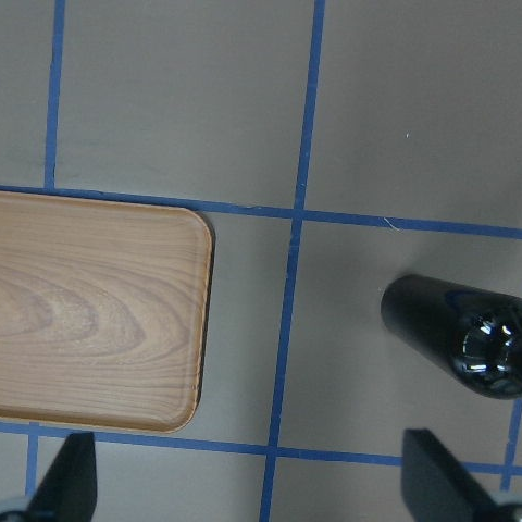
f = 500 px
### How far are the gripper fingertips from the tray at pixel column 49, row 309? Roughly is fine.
38 centimetres

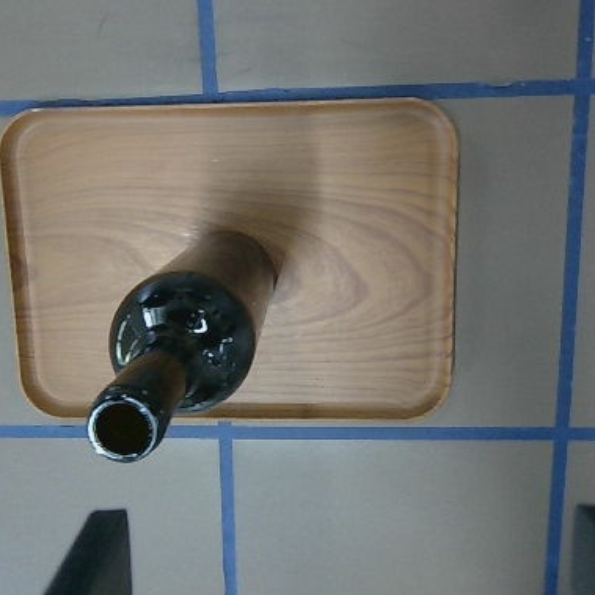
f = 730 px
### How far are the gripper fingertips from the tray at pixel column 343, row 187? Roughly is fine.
35 centimetres

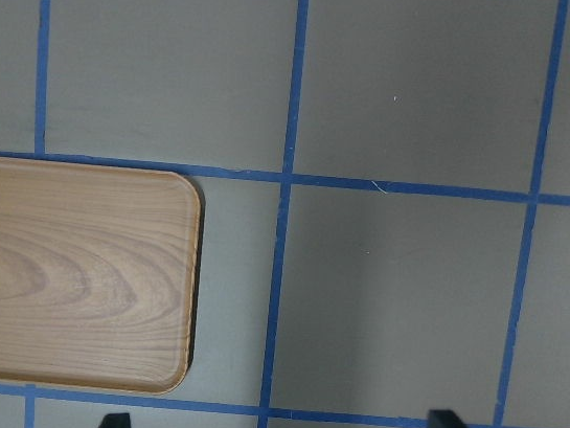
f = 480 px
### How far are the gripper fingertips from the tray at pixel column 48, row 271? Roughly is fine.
39 centimetres

